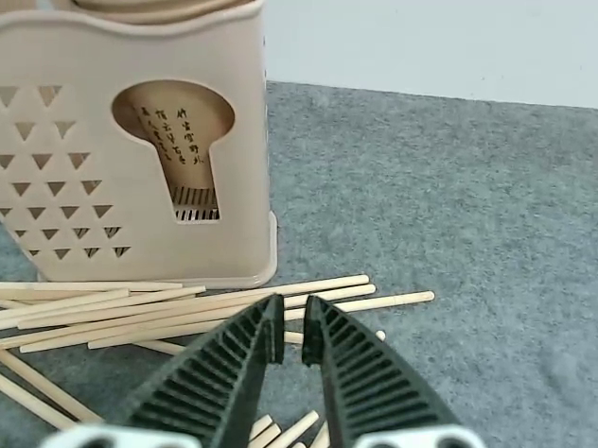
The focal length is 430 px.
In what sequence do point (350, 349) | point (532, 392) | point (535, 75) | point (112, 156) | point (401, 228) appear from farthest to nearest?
point (535, 75), point (401, 228), point (532, 392), point (112, 156), point (350, 349)

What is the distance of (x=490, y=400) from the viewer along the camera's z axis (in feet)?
0.683

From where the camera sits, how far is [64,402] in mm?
206

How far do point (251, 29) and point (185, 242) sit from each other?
118 millimetres

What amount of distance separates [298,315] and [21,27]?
6.98 inches

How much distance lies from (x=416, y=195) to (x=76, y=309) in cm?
23.8

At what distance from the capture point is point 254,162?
0.660 ft

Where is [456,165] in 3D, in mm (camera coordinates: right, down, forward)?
(130, -48, 350)

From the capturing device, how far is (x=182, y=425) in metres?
0.080

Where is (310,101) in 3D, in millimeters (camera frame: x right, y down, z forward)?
(12, -122, 425)

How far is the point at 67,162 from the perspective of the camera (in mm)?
191

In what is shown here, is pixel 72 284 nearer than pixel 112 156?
No

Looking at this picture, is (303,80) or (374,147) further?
(303,80)

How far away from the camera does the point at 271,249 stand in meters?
0.271

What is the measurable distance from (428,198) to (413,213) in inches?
0.85

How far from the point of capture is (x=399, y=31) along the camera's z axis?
1.317 ft

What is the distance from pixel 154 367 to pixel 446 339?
15.6cm

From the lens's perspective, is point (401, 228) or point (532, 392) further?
point (401, 228)

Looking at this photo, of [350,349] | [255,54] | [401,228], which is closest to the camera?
[350,349]

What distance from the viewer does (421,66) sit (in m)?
0.420

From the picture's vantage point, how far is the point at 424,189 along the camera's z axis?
1.075ft

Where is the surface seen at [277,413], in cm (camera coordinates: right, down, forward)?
(-1.0, 9.1, 20.4)

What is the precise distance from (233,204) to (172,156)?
0.120 ft
